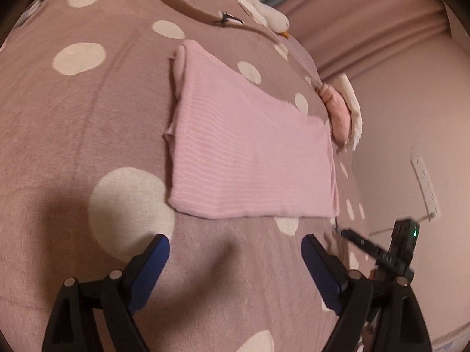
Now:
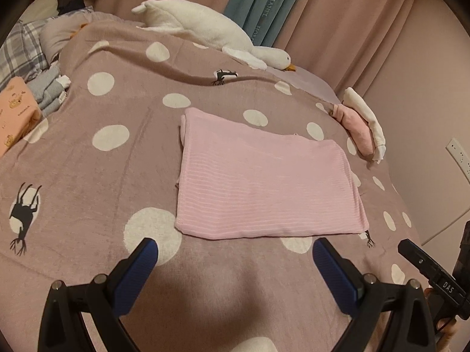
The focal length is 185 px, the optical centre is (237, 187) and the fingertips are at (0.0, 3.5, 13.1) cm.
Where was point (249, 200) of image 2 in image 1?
[252, 170]
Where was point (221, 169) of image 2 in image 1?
[226, 124]
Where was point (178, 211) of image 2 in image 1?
[175, 180]
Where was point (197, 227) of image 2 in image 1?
[197, 203]
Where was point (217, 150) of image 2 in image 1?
[223, 99]
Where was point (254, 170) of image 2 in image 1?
[256, 133]
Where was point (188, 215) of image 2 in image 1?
[188, 186]
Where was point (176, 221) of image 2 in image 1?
[171, 194]
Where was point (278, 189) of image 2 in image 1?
[276, 160]
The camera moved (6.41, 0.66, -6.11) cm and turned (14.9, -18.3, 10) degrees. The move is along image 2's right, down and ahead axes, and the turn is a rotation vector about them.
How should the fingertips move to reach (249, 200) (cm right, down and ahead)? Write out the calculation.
Match in image 1: (252, 170)
Lens distortion: small
Corrected for the turn = (252, 170) rotated by (-14.9, 18.3, -10) degrees = (317, 211)
Disparity in x = 317 - 249 = 68 px
Pixels from centre = 317 - 237 = 80 px
Depth = (focal length * move right - pixels from centre * move ahead) / disparity = (185 * 6.41 - 80 * (-6.11)) / 68 = (1185.85 - (-488.8)) / 68 = 1674.65 / 68 = 24.6 cm
Right of the camera = (x - centre x) * depth / focal length = (249 - 237) * 24.6 / 185 = 1.6 cm
Down from the camera = (y - centre y) * depth / focal length = (200 - 187) * 24.6 / 185 = 1.7 cm
Offset = (right, down, depth) - fingertips = (1.6, 1.7, 24.6) - (0.0, 3.5, 13.1) = (1.6, -1.8, 11.5) cm
Between the fingers? no
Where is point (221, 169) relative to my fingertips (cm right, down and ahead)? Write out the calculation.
Match in image 1: (226, 124)
Lens distortion: small
Corrected for the turn = (226, 124) rotated by (-14.9, 18.3, -10) degrees = (279, 171)
Disparity in x = 279 - 221 = 58 px
Pixels from centre = 279 - 237 = 42 px
Depth = (focal length * move right - pixels from centre * move ahead) / disparity = (185 * 6.41 - 42 * (-6.11)) / 58 = (1185.85 - (-256.62)) / 58 = 1442.47 / 58 = 24.9 cm
Right of the camera = (x - centre x) * depth / focal length = (221 - 237) * 24.9 / 185 = -2.2 cm
Down from the camera = (y - centre y) * depth / focal length = (169 - 187) * 24.9 / 185 = -2.4 cm
Offset = (right, down, depth) - fingertips = (-2.2, -2.4, 24.9) - (0.0, 3.5, 13.1) = (-2.2, -5.9, 11.8) cm
Between the fingers? no
